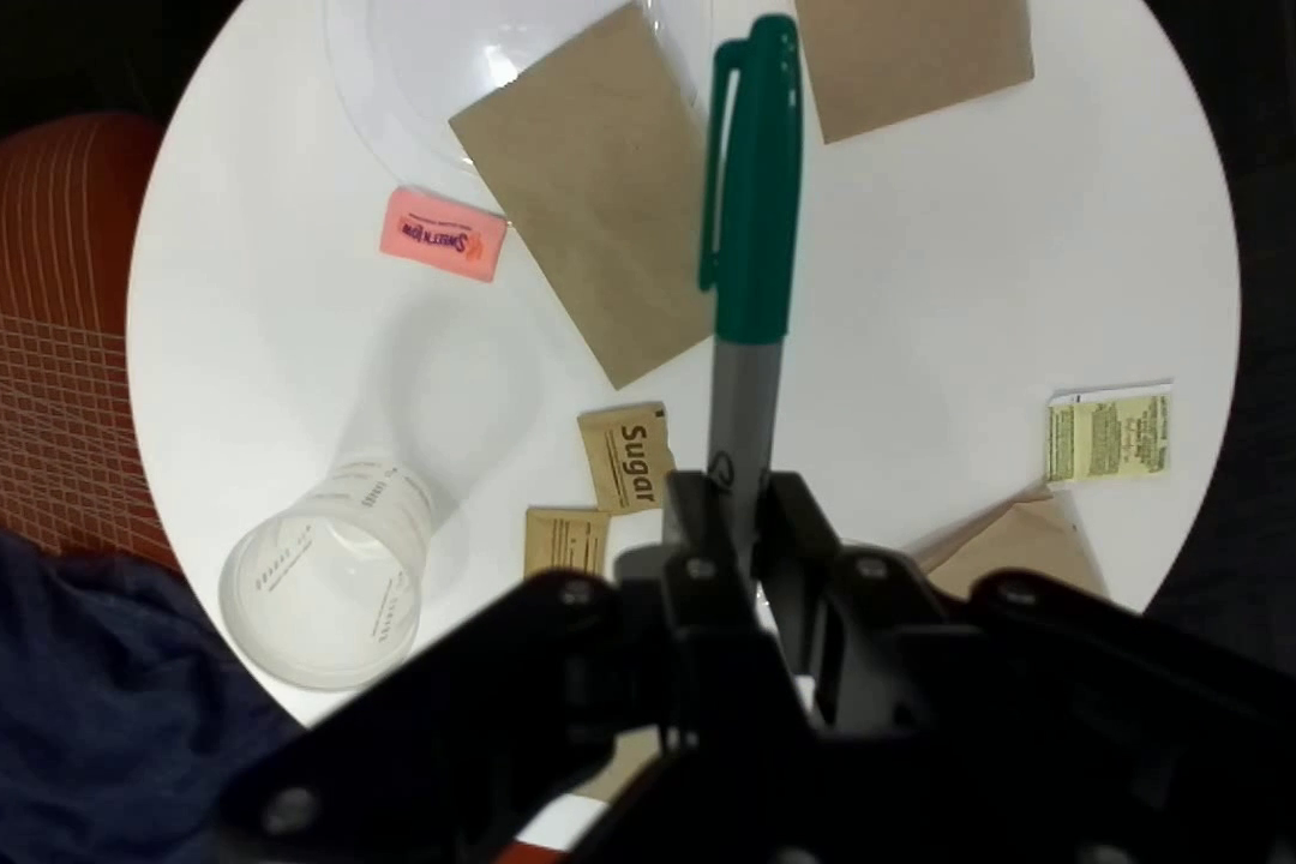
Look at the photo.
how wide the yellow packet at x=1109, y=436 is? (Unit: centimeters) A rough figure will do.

The physical width of the yellow packet at x=1109, y=436 comes out to 7 centimeters.

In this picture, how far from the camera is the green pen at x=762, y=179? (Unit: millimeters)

The camera sees the green pen at x=762, y=179 at a depth of 139 millimeters.

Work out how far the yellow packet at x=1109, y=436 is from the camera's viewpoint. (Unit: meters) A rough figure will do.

The distance between the lens and the yellow packet at x=1109, y=436 is 0.48 meters.

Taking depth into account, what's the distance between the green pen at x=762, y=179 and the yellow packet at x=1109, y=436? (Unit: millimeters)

The estimated distance from the yellow packet at x=1109, y=436 to the green pen at x=762, y=179 is 431 millimeters.

